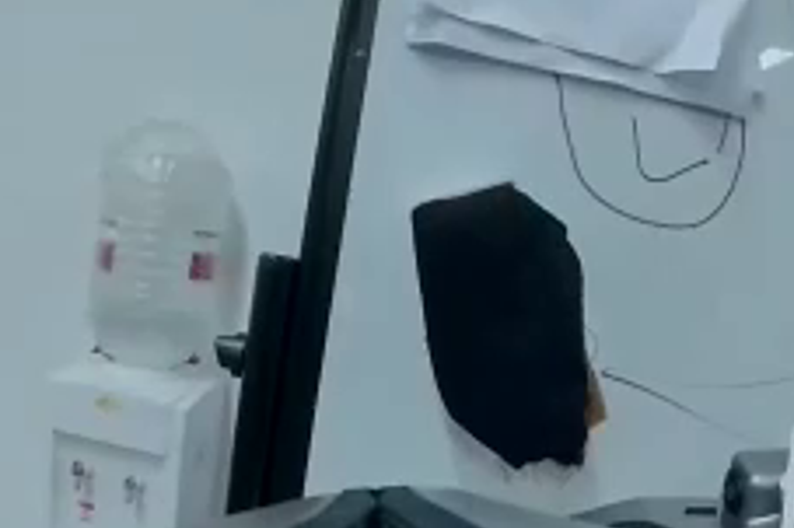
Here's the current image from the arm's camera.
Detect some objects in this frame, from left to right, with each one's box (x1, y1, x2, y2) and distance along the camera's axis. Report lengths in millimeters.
large plastic water bottle: [91, 122, 234, 367], 1009 mm
white paper sheet: [406, 7, 759, 115], 272 mm
black cloth: [413, 185, 591, 469], 228 mm

